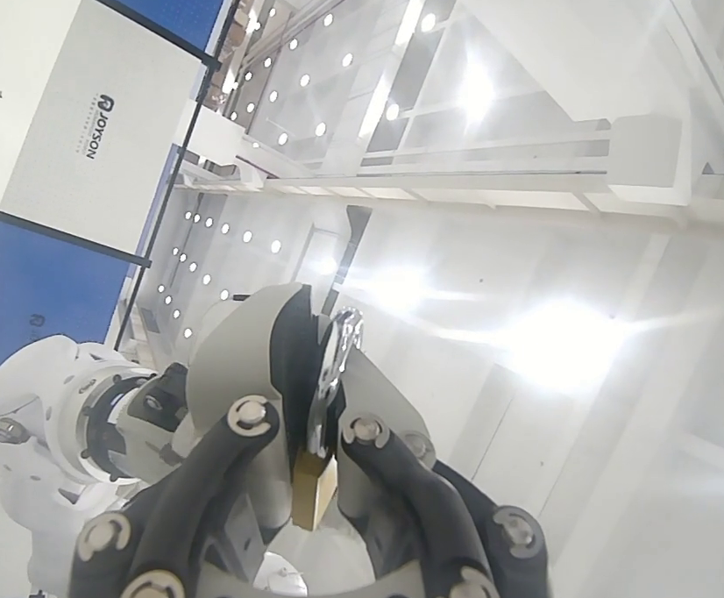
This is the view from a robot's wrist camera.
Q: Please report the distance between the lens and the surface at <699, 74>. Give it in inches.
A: Around 134.4 in.
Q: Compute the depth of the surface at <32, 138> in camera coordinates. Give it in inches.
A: Around 96.3 in.
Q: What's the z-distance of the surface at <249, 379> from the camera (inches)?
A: Around 4.6 in.
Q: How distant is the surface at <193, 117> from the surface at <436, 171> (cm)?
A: Around 346.1 cm.
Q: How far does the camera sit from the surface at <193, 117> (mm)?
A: Around 2854 mm.
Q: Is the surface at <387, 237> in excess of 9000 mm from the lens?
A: No.
